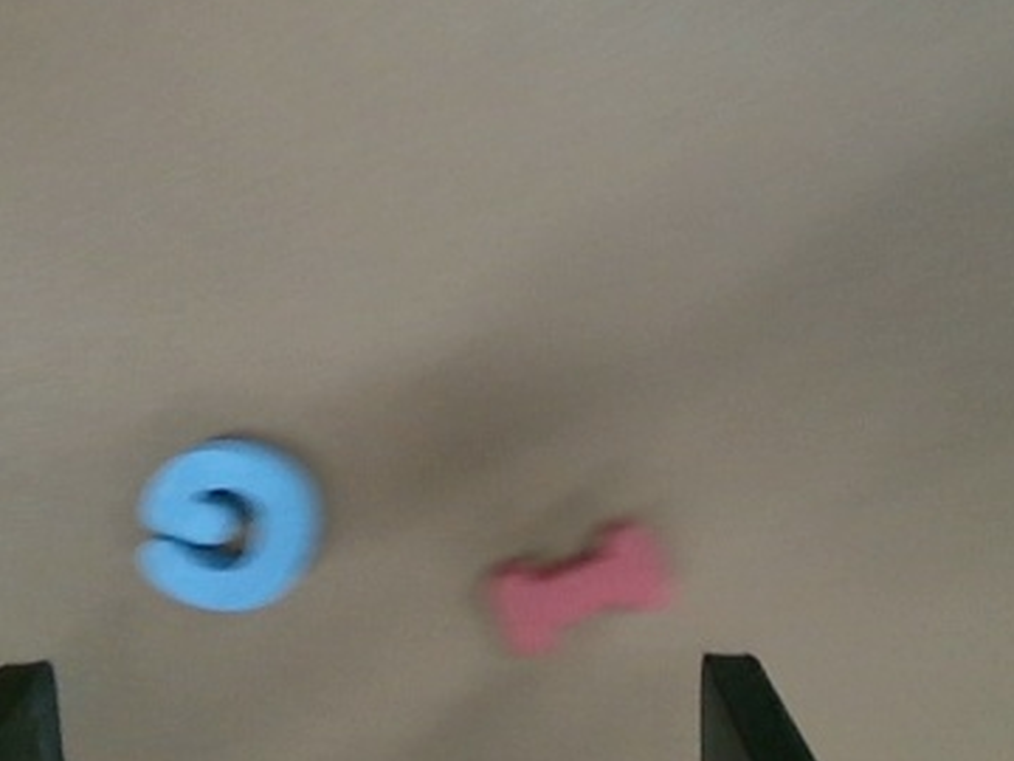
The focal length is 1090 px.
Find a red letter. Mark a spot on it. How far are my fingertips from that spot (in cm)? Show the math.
Where the fingertips would meet: at (379, 677), depth ≈ 16.4 cm
Red letter: at (578, 590), depth ≈ 20.7 cm
Forward = object depth − fingertip depth = 20.7 − 16.4 = 4.3 cm
Right of the fingertips ≈ 3.5 cm
Down from the fingertips ≈ -0.1 cm
Total distance = √(forward² + right² + down²) = √(4.3² + 3.5² + (-0.1)²) = 5.5 cm
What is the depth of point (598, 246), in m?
0.209
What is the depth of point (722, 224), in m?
0.208
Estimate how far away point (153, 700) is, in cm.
21.7
